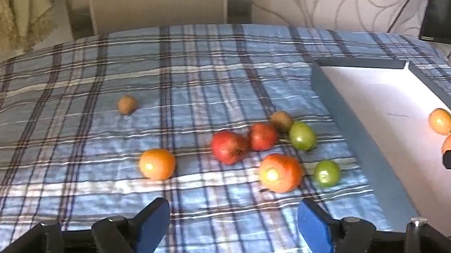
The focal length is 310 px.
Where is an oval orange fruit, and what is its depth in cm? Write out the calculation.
Pixel: (156, 163)
Opposite edges: (139, 164), (175, 164)
Apparent span = 175 − 139 = 36 px
Physical span ≈ 3.5 cm
Depth = focal length × physical span ÷ apparent span = 310 × 3.5 ÷ 36 = 30.1 cm
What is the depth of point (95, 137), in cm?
32.9
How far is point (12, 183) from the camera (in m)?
0.269
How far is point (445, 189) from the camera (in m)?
0.266
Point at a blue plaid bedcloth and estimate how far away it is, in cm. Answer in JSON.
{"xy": [54, 152], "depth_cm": 31.0}
